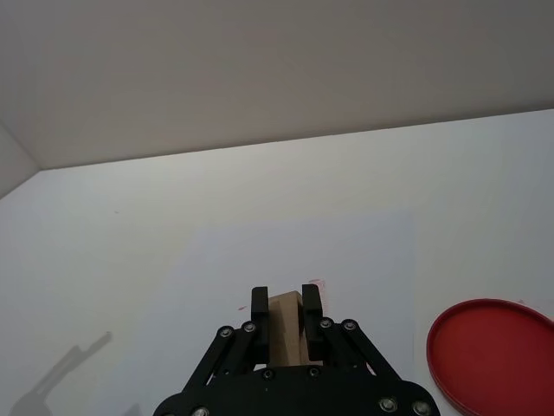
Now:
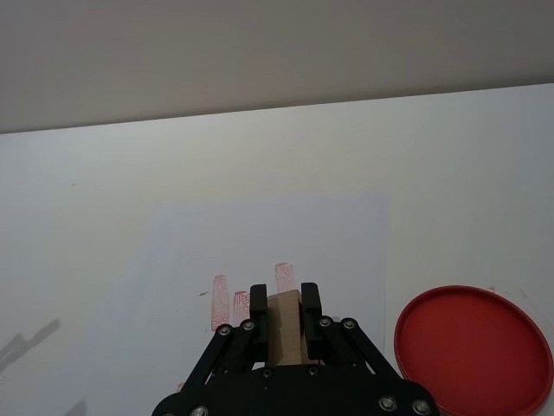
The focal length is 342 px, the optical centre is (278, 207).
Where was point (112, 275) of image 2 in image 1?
[158, 292]
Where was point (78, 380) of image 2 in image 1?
[129, 388]
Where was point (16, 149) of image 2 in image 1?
[69, 181]
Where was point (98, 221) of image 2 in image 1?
[144, 244]
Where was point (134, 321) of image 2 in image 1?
[179, 333]
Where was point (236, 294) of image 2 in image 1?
hidden
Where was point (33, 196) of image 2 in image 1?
[85, 222]
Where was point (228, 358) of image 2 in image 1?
on the gripper
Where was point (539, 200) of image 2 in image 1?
out of view
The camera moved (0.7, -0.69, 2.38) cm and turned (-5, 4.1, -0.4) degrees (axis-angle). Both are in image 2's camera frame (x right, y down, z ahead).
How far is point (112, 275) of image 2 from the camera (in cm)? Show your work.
In image 1: (158, 292)
Lens distortion: small
With the camera's turn undone = (158, 292) rotated by (5, -4.1, 0.4) degrees = (132, 262)
Disparity in x = 132 − 112 = 20 px
Pixels from centre = 132 − 278 = -146 px
Depth = (focal length × move right − pixels from centre × move ahead) / disparity = (342 × 0.7 − (-146) × 2.38) / 20 = (239.4 − (-347.48)) / 20 = 586.88 / 20 = 29.3 cm
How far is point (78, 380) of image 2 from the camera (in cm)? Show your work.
In image 1: (129, 388)
Lens distortion: small
With the camera's turn undone = (129, 388) rotated by (5, -4.1, 0.4) degrees = (105, 356)
Disparity in x = 105 − 78 = 27 px
Pixels from centre = 105 − 278 = -173 px
Depth = (focal length × move right − pixels from centre × move ahead) / disparity = (342 × 0.7 − (-173) × 2.38) / 27 = (239.4 − (-411.74)) / 27 = 651.14 / 27 = 24.1 cm
